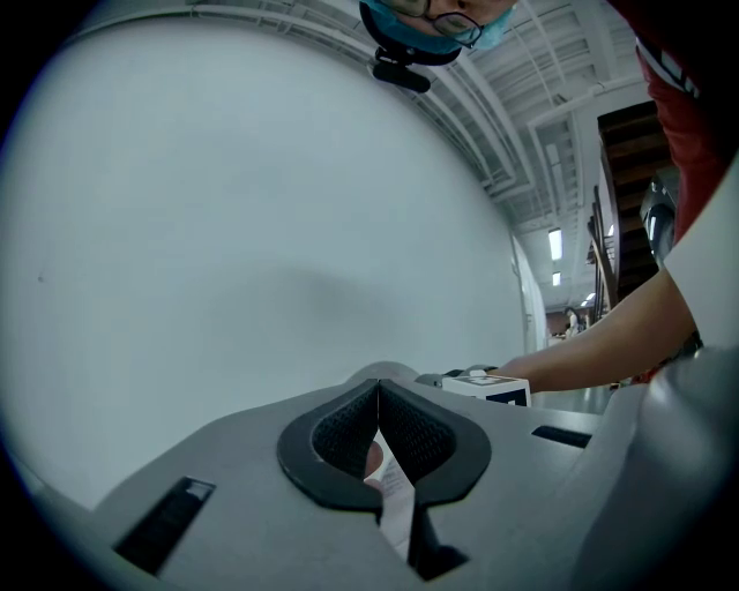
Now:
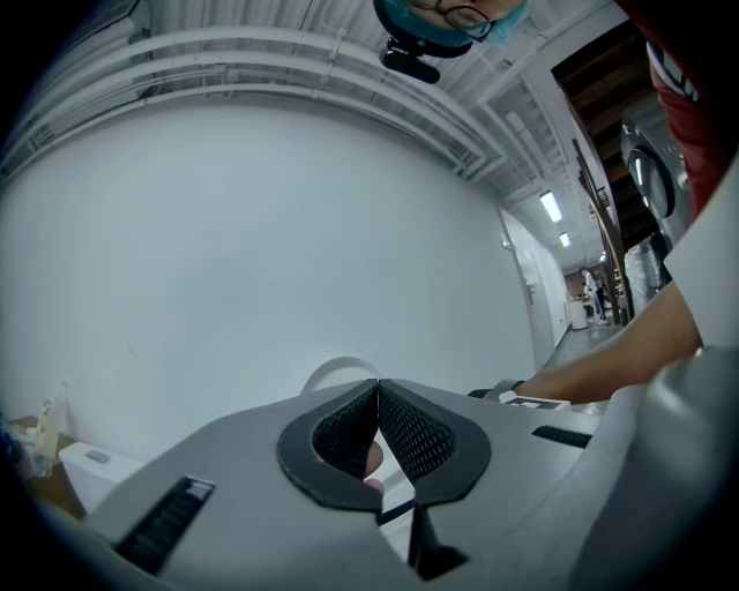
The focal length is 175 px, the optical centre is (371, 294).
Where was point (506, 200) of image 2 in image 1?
[516, 228]
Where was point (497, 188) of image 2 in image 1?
[511, 214]
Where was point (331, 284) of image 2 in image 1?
[373, 251]
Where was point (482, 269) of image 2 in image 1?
[500, 286]
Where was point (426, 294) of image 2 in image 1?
[463, 298]
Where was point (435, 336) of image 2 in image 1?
[466, 349]
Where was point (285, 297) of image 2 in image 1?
[304, 248]
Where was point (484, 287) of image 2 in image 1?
[501, 306]
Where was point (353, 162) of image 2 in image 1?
[403, 133]
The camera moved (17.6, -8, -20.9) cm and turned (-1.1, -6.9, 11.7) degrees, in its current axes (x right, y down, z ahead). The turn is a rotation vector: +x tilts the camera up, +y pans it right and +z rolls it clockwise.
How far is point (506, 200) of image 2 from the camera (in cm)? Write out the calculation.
In image 1: (516, 228)
Lens distortion: too large to triangulate
Depth ~ 196.4 cm
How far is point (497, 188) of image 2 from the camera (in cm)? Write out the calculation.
In image 1: (511, 214)
Lens distortion: too large to triangulate
Depth ~ 187.6 cm
